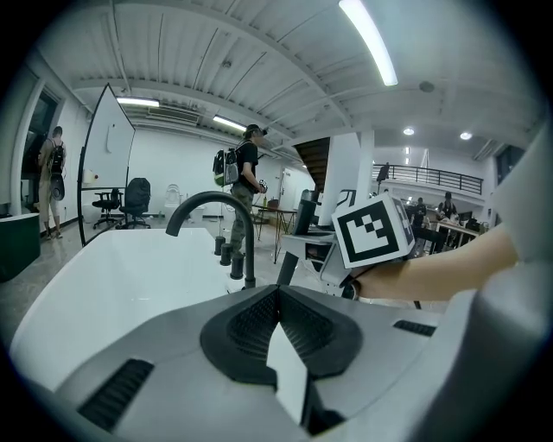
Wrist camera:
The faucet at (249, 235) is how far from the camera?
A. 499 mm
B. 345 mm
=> B.
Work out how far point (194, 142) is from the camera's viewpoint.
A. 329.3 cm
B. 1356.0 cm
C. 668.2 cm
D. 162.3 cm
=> A.
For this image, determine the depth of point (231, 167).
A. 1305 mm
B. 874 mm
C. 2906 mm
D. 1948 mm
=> A.
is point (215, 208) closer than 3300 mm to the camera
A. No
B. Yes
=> A.
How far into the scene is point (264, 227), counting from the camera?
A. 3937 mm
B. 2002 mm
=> A.
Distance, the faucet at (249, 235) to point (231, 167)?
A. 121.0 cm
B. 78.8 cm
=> A.
